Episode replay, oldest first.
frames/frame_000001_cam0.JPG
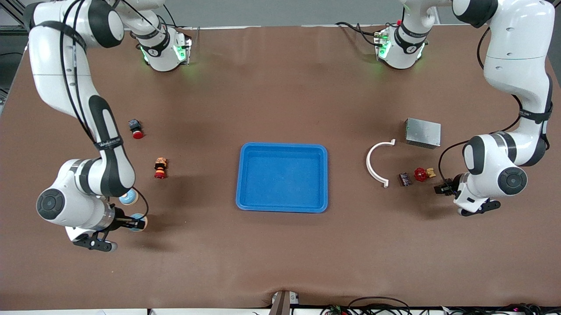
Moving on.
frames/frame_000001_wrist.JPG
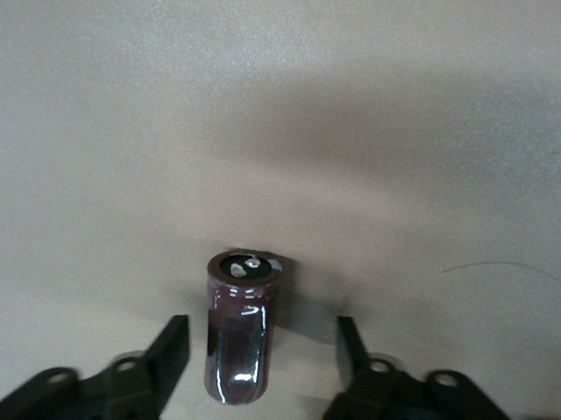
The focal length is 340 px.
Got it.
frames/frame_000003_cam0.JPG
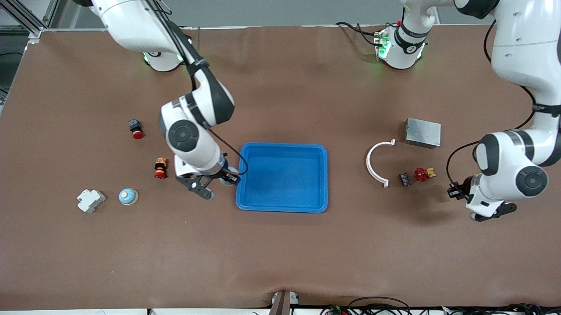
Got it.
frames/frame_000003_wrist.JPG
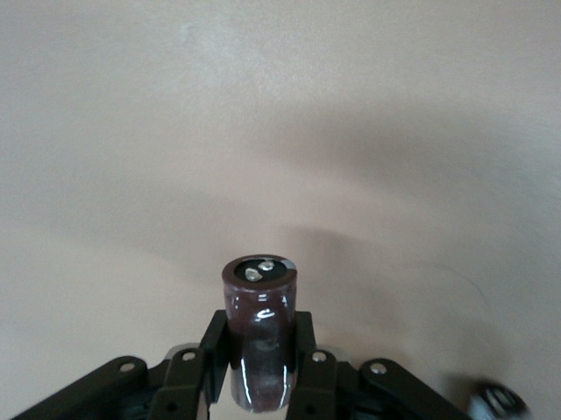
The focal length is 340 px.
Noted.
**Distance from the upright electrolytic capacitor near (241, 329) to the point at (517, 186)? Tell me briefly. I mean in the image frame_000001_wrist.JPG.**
I get 11.7 cm.

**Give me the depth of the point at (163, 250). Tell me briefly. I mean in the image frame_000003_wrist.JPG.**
21.9 cm or so.

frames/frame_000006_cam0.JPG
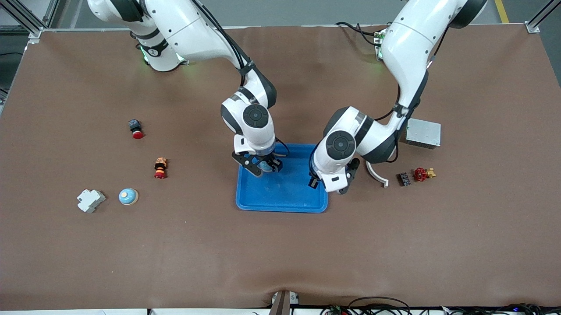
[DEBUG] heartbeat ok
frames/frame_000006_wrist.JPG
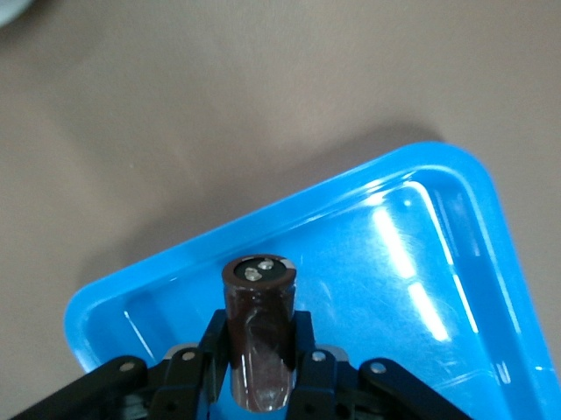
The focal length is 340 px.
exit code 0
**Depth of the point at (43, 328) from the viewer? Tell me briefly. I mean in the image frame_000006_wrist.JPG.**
Roughly 24.2 cm.

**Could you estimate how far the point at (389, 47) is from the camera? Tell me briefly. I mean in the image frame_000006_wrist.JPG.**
18.3 cm, roughly.

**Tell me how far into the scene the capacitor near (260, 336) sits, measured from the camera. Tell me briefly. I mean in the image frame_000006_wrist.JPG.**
The camera is 12.9 cm from the capacitor near (260, 336).

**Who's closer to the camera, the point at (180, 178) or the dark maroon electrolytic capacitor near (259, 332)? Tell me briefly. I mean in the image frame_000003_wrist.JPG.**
The dark maroon electrolytic capacitor near (259, 332) is closest.

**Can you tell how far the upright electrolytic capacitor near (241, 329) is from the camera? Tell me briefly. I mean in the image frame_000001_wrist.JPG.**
13.1 cm, roughly.

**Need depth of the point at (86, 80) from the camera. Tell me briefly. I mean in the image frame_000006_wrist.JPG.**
About 19.8 cm from the camera.

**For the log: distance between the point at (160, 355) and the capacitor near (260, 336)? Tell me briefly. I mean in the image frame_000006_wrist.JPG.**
roughly 14.4 cm

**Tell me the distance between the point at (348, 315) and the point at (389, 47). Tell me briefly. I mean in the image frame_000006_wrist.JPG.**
About 16.2 cm.

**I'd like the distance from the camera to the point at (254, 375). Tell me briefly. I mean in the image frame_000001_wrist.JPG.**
It's 14.1 cm away.

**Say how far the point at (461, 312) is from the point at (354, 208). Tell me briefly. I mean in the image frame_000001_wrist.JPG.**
approx 6.6 cm

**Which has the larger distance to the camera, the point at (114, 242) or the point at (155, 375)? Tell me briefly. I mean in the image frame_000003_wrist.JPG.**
My answer is the point at (114, 242).

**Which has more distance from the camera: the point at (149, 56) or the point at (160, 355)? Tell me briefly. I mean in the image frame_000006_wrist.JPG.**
My answer is the point at (160, 355).

